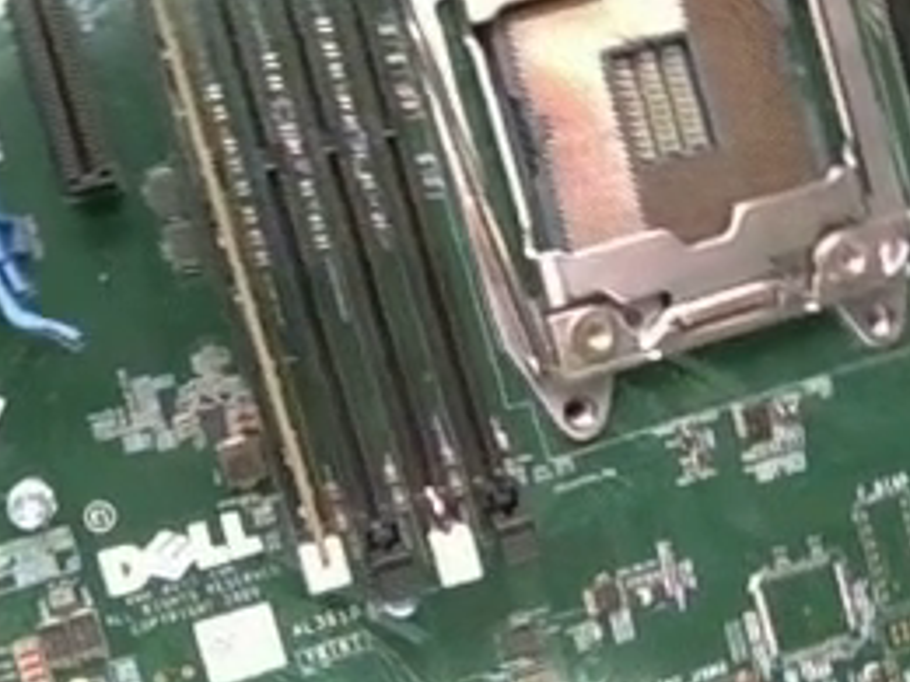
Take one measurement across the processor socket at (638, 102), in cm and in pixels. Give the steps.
True span: about 7.6 cm
Opposite edges: (444, 157), (859, 41)
Span in the image = sqrt((859 - 444)^2 + (157 - 41)^2) = 431 px
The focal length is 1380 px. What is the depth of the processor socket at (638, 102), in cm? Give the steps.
Depth = focal length * true span / span in the image = 1380 * 7.6 / 431 = 24.3 cm
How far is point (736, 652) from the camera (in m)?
0.24
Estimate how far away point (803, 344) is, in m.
0.24
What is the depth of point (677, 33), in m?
0.23
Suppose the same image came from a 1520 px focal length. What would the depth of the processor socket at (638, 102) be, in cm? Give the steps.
Depth = focal length * true span / span in the image = 1520 * 7.6 / 431 = 26.8 cm
